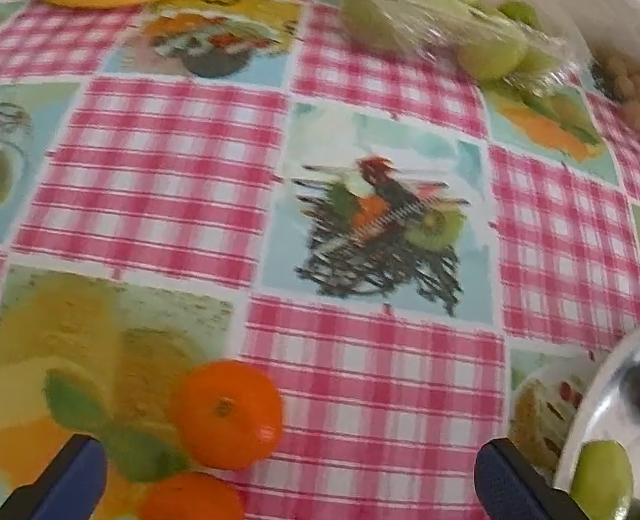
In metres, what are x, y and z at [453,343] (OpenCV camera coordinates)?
(0.062, 0.037, 0.196)

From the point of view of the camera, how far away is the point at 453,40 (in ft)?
0.830

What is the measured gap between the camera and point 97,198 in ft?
0.655

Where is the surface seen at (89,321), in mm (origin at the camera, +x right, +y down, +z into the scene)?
(-100, 25, 172)

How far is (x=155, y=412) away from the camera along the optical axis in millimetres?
161

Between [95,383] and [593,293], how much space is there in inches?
10.42

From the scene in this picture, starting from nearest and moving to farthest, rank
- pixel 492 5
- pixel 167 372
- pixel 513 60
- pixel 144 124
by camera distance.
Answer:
pixel 167 372 < pixel 144 124 < pixel 513 60 < pixel 492 5

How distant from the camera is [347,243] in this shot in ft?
0.691

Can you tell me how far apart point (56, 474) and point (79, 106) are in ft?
0.723

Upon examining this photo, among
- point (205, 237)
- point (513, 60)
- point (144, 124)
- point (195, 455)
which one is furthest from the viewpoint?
point (513, 60)

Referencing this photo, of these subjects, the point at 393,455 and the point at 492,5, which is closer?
the point at 393,455

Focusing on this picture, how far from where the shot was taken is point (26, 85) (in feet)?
0.743

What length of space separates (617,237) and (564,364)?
0.364ft

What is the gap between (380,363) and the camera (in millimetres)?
187

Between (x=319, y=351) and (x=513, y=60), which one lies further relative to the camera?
(x=513, y=60)

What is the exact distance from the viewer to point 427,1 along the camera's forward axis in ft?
0.752

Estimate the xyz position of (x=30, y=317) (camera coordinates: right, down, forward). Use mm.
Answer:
(-129, 23, 168)

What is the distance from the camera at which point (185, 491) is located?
0.127 metres

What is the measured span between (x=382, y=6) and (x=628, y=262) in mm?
222

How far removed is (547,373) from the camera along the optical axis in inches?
7.81

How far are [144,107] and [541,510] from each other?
9.99 inches

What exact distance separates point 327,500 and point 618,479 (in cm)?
13.0

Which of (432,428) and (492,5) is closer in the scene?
(432,428)
